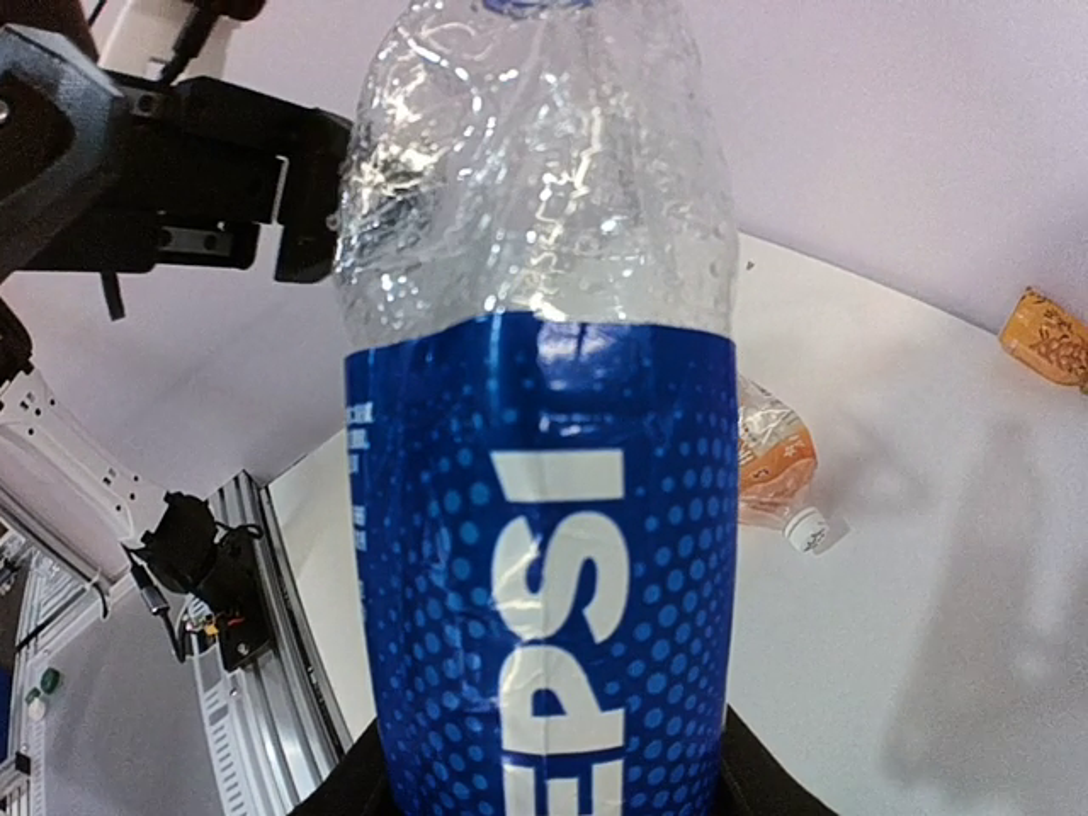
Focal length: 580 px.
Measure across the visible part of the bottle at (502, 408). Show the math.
True span ≈ 4.6 cm
Endpoints: (349, 408), (736, 408)
Span in pixels = 736 − 349 = 387 px
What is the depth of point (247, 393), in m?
0.691
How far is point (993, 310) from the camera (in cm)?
46.4
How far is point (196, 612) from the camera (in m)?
0.569
